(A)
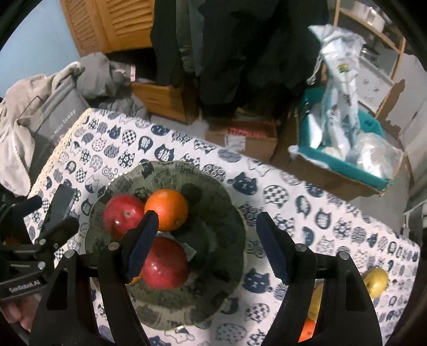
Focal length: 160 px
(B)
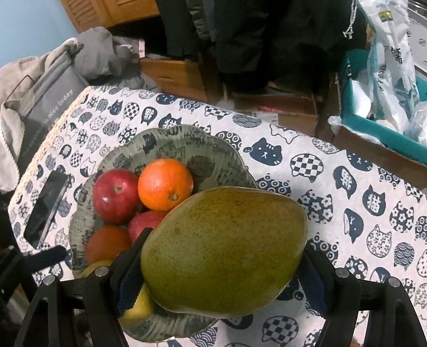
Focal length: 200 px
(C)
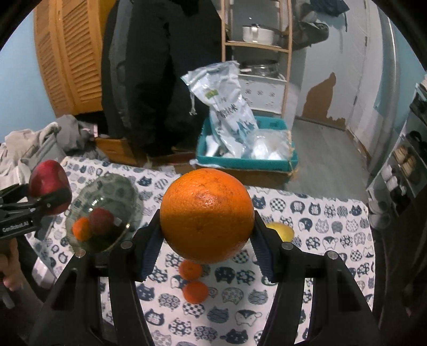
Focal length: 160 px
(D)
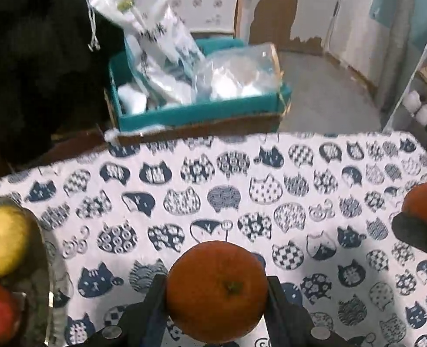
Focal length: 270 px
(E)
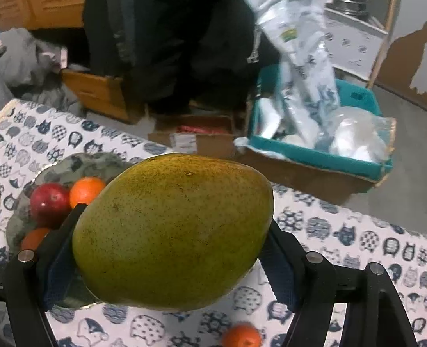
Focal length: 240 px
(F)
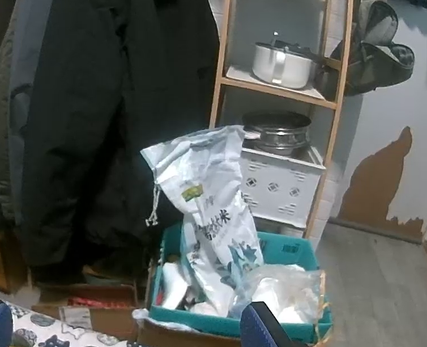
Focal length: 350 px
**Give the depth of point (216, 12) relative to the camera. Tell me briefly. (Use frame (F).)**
The camera's distance to point (216, 12) comes out to 995 mm.

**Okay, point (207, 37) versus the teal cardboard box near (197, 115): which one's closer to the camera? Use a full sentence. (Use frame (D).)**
Comparing point (207, 37) with the teal cardboard box near (197, 115), the nearer to the camera is the teal cardboard box near (197, 115).

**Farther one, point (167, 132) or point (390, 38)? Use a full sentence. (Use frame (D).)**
Of point (167, 132) and point (390, 38), the more distant from the viewpoint is point (390, 38).

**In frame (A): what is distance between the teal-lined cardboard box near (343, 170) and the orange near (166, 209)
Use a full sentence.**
Going straight from the teal-lined cardboard box near (343, 170) to the orange near (166, 209) covers 404 mm.

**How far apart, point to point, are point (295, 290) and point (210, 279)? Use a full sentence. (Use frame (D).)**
In the real scene, point (295, 290) and point (210, 279) are separated by 198 mm, point to point.

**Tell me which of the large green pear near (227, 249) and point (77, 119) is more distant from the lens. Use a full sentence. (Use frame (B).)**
Out of the large green pear near (227, 249) and point (77, 119), the one further from the camera is point (77, 119).

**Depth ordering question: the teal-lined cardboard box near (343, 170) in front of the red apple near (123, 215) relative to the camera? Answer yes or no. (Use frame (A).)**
No.

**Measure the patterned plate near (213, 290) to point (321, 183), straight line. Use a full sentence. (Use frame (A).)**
The distance separating the patterned plate near (213, 290) and point (321, 183) is roughly 393 mm.

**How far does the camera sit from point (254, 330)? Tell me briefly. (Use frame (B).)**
From the lens, point (254, 330) is about 143 mm away.

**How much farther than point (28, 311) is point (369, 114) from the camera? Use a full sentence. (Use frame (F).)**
Seen from the camera, point (369, 114) lies further off than point (28, 311) by about 1084 mm.

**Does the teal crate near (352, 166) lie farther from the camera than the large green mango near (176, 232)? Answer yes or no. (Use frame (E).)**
Yes.

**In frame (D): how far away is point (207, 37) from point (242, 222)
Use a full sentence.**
The segment joining point (242, 222) and point (207, 37) has a length of 584 mm.

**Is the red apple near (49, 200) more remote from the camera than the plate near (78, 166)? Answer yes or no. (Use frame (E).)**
No.

